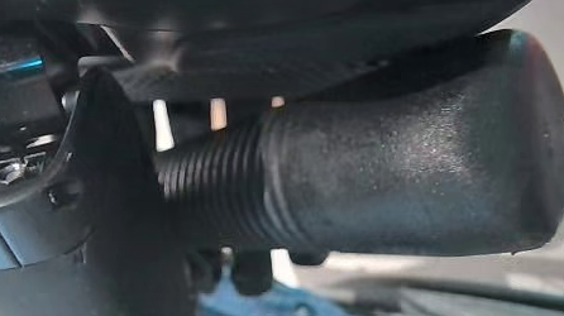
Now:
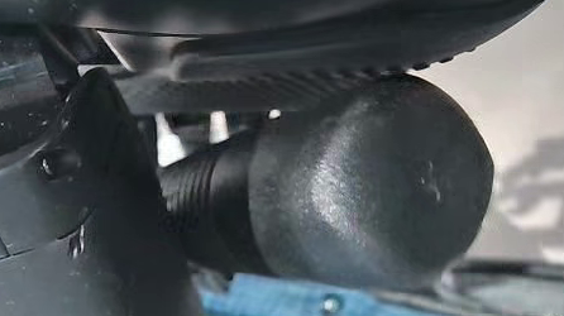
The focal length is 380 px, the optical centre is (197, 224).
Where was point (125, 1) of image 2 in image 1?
on the gripper
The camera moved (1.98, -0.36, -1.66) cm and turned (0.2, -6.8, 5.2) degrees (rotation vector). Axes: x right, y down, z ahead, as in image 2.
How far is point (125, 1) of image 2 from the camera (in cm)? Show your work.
Match in image 1: it moves with the camera, so can't triangulate
Depth: about 4.8 cm
